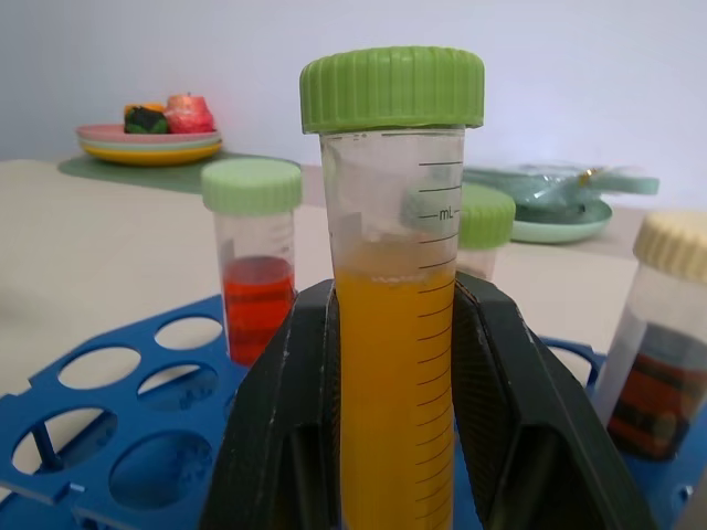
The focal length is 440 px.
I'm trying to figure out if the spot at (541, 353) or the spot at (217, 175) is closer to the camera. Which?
spot at (541, 353)
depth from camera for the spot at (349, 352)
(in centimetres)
8.6
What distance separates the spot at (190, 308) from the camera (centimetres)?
20.6
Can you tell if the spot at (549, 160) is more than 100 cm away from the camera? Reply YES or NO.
NO
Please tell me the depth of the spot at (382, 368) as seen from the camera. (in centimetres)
8.3
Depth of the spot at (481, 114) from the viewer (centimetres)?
7.8
